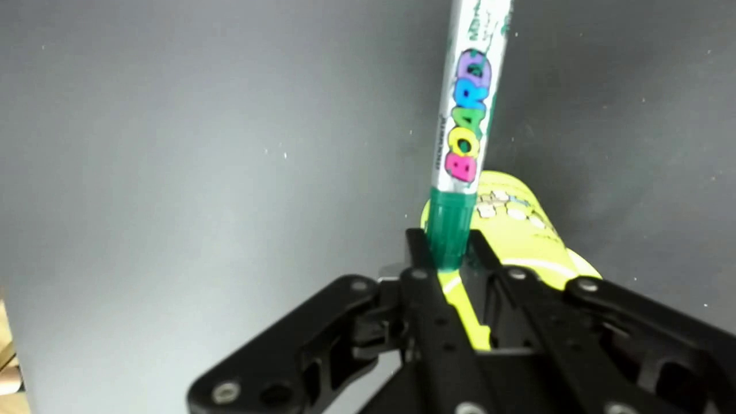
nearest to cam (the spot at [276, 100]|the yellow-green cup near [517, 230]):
The yellow-green cup near [517, 230].
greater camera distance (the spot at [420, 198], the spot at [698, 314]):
The spot at [698, 314].
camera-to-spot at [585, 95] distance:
26 cm.
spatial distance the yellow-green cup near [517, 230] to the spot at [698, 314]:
25 cm.
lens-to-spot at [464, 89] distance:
13 cm.
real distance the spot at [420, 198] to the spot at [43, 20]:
25 cm.
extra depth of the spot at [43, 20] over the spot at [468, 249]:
8 cm.
